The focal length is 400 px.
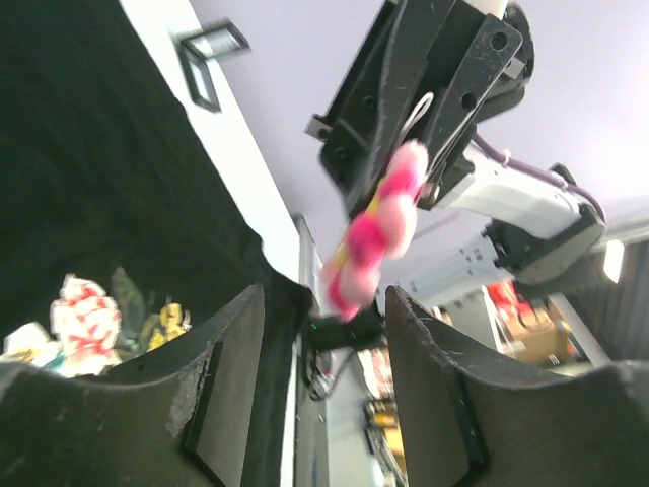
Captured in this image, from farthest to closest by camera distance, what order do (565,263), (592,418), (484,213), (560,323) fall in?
(560,323)
(565,263)
(484,213)
(592,418)

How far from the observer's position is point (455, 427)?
0.068 m

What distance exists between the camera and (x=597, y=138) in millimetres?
770

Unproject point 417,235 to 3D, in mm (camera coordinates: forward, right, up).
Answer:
(920, 207, 24)

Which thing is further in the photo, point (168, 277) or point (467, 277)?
point (467, 277)

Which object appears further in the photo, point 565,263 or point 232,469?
point 565,263

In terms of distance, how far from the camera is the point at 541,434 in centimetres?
4.7

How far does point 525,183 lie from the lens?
0.393m

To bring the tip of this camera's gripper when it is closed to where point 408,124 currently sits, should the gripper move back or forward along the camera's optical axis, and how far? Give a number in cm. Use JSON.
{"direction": "forward", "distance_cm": 3.5}

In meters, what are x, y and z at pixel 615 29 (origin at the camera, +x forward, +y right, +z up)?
(0.645, 0.471, 0.355)

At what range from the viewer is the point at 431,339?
92 mm

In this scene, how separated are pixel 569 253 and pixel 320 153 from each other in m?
0.373

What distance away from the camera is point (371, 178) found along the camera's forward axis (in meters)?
0.161

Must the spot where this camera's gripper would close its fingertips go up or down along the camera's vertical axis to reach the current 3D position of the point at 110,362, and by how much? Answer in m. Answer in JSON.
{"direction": "down", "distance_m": 0.053}

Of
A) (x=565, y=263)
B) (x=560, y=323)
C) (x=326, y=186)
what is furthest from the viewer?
(x=560, y=323)

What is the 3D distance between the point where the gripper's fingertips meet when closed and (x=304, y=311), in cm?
45.8

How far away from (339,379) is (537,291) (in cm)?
41.6

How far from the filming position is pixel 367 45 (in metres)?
0.217

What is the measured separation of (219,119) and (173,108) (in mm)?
141

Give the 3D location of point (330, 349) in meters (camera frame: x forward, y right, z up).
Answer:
(0.656, 0.003, -0.171)

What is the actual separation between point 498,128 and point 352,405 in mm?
636

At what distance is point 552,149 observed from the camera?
2.575ft

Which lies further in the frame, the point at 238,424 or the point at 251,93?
the point at 251,93

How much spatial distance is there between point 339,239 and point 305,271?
0.640ft

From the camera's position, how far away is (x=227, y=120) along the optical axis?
1.925 ft

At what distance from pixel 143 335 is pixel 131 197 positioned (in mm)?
105

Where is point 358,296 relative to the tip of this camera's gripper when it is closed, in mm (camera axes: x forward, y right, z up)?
(-9, 13, 0)
